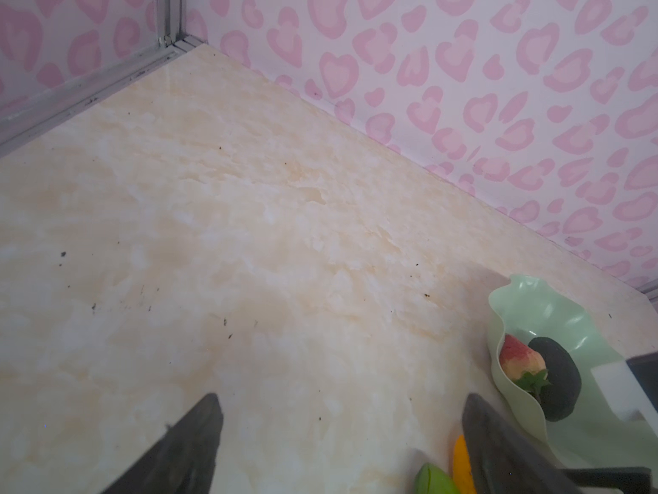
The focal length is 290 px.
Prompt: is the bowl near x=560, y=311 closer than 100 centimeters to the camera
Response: Yep.

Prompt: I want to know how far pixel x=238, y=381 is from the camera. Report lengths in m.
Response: 0.237 meters.

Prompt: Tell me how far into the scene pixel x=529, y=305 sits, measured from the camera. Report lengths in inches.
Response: 15.3 inches.

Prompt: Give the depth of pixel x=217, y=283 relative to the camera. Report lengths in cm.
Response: 27.7 centimeters.

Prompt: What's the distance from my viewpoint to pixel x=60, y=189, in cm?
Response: 27.0 centimeters.

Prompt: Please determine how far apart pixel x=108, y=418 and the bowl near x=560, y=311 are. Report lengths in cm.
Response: 51.0 centimeters.

